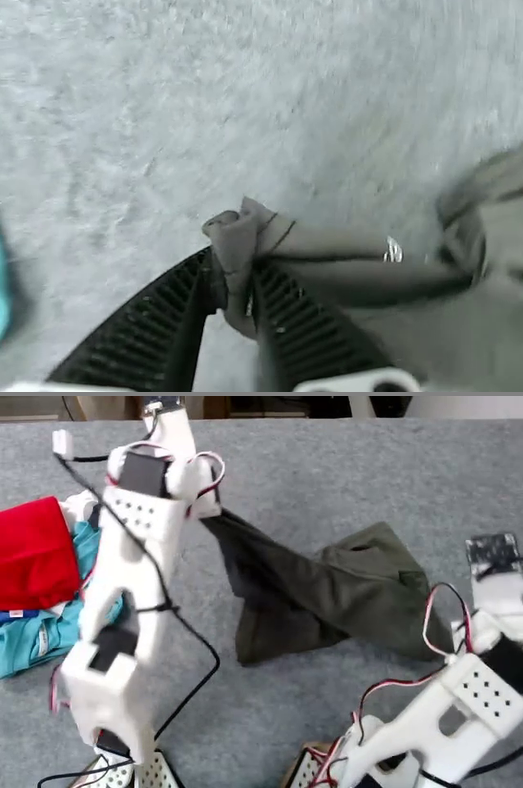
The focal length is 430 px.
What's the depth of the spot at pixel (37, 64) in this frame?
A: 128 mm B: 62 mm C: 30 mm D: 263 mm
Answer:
D
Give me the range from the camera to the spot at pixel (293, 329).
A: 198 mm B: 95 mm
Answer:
B
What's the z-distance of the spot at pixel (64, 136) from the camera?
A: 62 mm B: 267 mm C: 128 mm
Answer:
B
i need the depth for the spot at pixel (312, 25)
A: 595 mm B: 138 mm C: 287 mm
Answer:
C
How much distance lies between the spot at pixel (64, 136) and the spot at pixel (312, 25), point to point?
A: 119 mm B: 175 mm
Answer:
B
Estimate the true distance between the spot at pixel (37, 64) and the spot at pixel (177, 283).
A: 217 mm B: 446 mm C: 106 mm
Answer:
A
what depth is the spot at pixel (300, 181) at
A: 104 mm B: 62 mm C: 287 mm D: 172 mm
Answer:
C
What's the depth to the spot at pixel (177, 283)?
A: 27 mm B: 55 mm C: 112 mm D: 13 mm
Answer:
C
